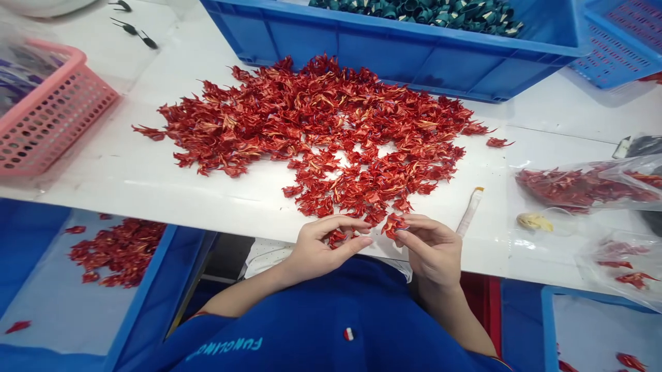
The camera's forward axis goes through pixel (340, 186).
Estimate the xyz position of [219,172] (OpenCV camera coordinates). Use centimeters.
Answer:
(-21.4, -3.3, 28.7)

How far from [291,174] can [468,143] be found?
0.357 metres

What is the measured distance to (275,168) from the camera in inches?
11.56

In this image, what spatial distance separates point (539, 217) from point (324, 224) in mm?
355

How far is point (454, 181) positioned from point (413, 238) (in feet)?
0.634

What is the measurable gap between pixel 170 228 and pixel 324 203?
35.9cm

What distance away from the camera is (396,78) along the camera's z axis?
34.0cm

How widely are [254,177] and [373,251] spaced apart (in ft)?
0.855

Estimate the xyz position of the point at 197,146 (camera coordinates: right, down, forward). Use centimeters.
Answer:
(-23.3, -8.8, 26.4)

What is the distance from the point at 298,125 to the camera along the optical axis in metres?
0.299

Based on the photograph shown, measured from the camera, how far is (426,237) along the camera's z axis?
22.0cm

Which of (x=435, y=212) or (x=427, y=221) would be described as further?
(x=435, y=212)

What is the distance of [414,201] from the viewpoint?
0.288m

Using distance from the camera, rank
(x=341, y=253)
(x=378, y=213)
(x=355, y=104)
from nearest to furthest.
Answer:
(x=341, y=253) < (x=378, y=213) < (x=355, y=104)

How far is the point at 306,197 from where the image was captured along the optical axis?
0.876ft

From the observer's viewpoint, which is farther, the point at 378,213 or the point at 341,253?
the point at 378,213

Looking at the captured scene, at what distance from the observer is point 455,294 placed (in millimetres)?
196

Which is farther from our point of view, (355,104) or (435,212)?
(355,104)

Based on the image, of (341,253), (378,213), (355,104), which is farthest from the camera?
(355,104)

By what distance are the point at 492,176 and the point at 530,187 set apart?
0.059 metres

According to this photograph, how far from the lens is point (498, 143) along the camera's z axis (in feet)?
1.032

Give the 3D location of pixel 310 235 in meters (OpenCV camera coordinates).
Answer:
(-0.034, 0.073, 0.184)

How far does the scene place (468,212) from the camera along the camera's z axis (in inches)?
10.95
